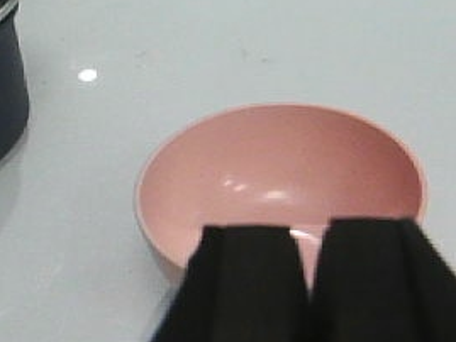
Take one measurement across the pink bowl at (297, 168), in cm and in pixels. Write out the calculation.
Real size ≈ 13.3 cm
Opposite edges: (138, 193), (424, 189)
Size in pixels = √((424 − 138)² + (193 − 189)²) = 286 px
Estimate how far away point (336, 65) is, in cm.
58.9
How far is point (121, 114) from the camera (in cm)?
53.8
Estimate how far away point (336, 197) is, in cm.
43.4
